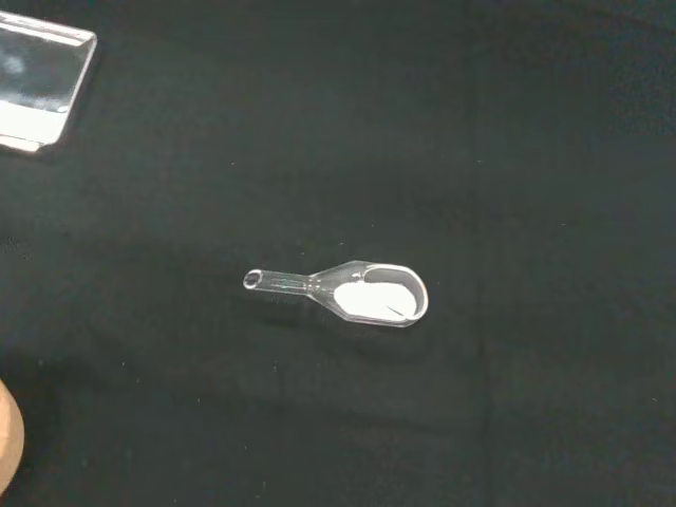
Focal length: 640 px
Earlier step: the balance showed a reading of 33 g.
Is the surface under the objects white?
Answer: No, it's dark.
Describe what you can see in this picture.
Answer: A clear, scoop-shaped glass vessel with a narrow tube at one end and something white inside lies on a dark surface, with part of a clear object at the upper left and a tan rounded shape at the left edge.
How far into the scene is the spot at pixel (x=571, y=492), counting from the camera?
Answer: Depth: 35.5 cm.
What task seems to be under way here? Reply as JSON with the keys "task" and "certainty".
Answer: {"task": "handling a white substance held in a clear glass scoop-like vessel, perhaps weighing or transferring it", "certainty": "low"}
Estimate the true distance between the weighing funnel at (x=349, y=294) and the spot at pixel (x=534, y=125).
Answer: I'd say 22.5 cm.
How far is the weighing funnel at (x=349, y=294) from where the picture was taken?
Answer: It's 37.4 cm away.
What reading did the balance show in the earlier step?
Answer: 33 g
